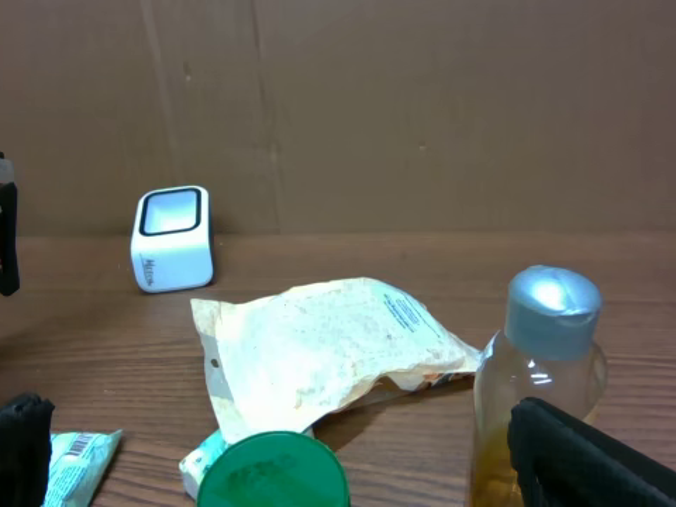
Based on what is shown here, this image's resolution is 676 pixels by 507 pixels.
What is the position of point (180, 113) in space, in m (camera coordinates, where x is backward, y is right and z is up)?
(-0.593, -0.211, 0.188)

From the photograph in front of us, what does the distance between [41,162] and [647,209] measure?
2.708 feet

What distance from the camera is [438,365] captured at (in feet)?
1.14

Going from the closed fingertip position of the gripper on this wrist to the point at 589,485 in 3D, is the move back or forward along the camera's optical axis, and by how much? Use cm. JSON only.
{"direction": "back", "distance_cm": 1.7}

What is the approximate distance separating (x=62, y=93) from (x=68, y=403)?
1.497 ft

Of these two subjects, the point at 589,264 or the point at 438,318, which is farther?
the point at 589,264

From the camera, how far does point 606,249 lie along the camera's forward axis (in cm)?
55.1

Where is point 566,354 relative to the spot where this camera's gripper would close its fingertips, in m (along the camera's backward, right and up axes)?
(-0.081, 0.093, -0.002)

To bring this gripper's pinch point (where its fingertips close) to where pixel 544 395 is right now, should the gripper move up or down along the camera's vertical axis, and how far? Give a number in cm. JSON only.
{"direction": "down", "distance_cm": 1.9}

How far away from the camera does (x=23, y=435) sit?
0.08 metres

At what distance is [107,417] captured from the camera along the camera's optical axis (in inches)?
13.38

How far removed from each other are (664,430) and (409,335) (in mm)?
170

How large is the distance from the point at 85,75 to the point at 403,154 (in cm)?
44.0

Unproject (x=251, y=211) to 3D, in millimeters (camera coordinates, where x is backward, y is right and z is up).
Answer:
(-643, -125, 59)

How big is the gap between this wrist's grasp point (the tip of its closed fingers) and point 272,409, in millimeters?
215

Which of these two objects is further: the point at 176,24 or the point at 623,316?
the point at 176,24

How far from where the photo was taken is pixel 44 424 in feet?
0.28

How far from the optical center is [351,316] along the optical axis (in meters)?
0.37

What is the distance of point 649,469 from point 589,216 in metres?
0.58

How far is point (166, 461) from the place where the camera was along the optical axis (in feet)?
1.00

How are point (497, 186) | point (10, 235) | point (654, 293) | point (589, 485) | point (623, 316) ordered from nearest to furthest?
point (589, 485) < point (10, 235) < point (623, 316) < point (654, 293) < point (497, 186)

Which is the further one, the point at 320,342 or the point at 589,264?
the point at 589,264

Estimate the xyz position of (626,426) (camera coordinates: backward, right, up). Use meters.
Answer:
(-0.322, 0.190, -0.114)

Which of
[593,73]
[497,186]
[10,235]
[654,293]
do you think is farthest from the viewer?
[497,186]

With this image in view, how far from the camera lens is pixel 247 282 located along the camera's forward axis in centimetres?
52.5

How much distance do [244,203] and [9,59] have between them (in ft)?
1.26

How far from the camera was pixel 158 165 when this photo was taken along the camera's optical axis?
24.80 inches
